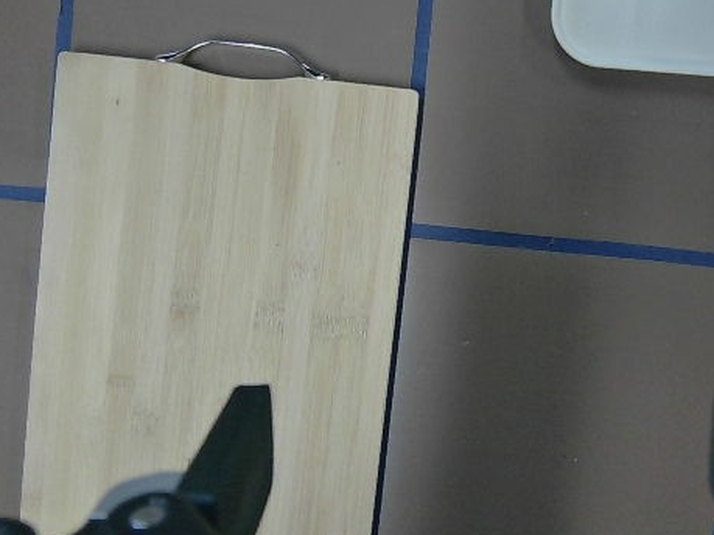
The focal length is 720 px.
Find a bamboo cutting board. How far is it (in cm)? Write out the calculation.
Position in the image: (224, 215)
Opposite edges: (37, 292), (392, 326)
Size in pixels = √((392 - 37)² + (326 - 292)²) = 357 px
Physical size ≈ 23.7 cm
Distance = focal length × physical size / size in pixels = 720 × 23.7 / 357 = 47.8 cm
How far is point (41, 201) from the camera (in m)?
0.49
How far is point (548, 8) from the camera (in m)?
0.48
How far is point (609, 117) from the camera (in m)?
0.48
